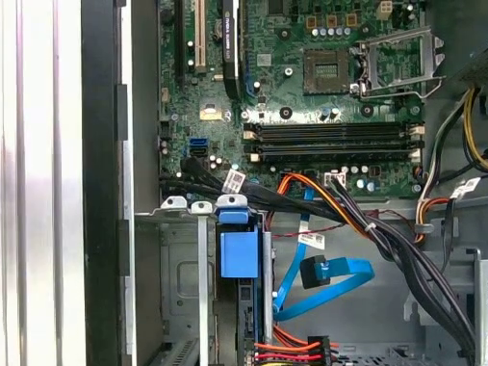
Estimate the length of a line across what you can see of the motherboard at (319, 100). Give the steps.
Physical size ≈ 24.1 cm
Edge pixels: (160, 100), (421, 100)
Apparent size = 421 − 160 = 261 px
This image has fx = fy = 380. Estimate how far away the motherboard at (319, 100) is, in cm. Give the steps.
Distance = focal length × physical size ÷ apparent size = 380 × 24.1 ÷ 261 = 35.1 cm
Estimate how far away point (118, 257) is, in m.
0.21
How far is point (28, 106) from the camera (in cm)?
39.5
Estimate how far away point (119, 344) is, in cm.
21.2
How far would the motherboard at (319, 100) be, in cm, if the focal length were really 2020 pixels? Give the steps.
Distance = focal length × physical size ÷ apparent size = 2020 × 24.1 ÷ 261 = 186.5 cm
